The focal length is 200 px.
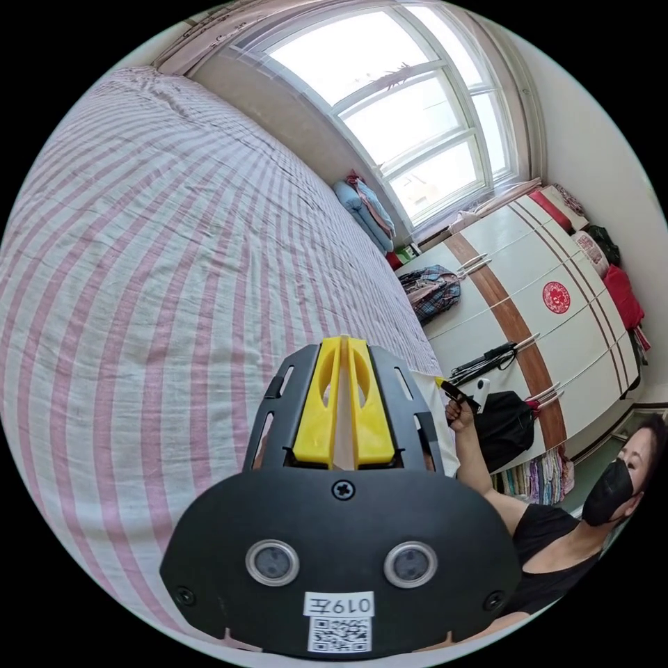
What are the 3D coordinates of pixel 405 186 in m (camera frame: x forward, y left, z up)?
(2.233, -1.001, 2.196)

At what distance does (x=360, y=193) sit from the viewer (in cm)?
152.7

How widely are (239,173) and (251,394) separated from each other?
1.907ft

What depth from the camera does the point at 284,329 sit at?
0.993 feet

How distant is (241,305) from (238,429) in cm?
16.3

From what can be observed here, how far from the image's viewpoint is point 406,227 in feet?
8.258

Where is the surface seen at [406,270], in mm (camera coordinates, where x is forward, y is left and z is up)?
(2652, -1027, 993)

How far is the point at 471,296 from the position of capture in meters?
2.021

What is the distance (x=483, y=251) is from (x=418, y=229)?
1189mm

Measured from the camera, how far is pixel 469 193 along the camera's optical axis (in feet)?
7.442

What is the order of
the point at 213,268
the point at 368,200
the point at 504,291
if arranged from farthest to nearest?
1. the point at 504,291
2. the point at 368,200
3. the point at 213,268

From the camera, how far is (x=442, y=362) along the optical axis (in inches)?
83.40

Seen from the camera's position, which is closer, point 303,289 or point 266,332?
point 266,332

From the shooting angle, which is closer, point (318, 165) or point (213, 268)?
point (213, 268)

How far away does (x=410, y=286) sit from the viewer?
2.281 meters

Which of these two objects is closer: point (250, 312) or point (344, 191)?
point (250, 312)

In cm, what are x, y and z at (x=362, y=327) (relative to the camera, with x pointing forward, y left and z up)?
(53.9, -7.2, 3.1)

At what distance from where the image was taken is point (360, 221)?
161.0cm

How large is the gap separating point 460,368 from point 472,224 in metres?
2.066

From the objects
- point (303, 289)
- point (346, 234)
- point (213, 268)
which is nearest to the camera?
point (213, 268)

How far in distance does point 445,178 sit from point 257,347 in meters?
3.674

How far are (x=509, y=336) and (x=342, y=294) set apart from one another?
2205mm

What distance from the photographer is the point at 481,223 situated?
80.32 inches
